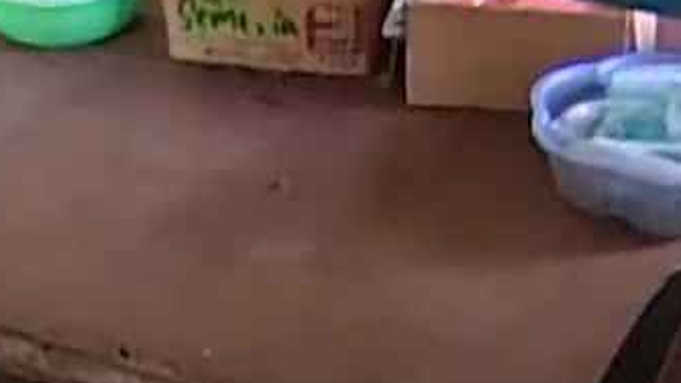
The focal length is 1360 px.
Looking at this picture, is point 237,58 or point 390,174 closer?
point 390,174

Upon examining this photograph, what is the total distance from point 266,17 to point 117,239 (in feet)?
1.110

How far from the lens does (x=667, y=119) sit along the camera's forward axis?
1293 mm

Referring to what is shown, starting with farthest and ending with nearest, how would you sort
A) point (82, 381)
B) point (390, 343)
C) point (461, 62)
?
1. point (461, 62)
2. point (390, 343)
3. point (82, 381)

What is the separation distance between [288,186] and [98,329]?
0.910 ft

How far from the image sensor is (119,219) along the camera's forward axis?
1481 millimetres

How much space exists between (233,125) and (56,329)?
1.388ft

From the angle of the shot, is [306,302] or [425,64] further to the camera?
[425,64]

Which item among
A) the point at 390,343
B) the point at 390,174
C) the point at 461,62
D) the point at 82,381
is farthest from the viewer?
the point at 461,62

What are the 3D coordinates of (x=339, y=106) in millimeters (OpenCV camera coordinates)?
(-1, -98, 1574)

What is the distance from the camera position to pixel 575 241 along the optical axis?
4.232 ft

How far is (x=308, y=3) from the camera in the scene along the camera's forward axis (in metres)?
1.626

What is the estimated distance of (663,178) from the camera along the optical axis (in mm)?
1244

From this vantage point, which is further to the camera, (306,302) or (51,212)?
(51,212)

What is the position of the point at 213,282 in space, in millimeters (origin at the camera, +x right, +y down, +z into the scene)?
(-114, 81, 1231)

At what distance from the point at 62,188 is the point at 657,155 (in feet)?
2.074

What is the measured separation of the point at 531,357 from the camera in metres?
1.244

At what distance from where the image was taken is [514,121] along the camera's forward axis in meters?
1.493

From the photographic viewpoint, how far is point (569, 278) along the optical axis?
126.1cm

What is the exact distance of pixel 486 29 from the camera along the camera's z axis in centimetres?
153.2

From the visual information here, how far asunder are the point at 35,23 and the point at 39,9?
22 millimetres

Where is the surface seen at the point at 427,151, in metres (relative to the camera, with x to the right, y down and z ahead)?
(0.090, -0.041, 1.412)

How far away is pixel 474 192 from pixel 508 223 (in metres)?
0.060
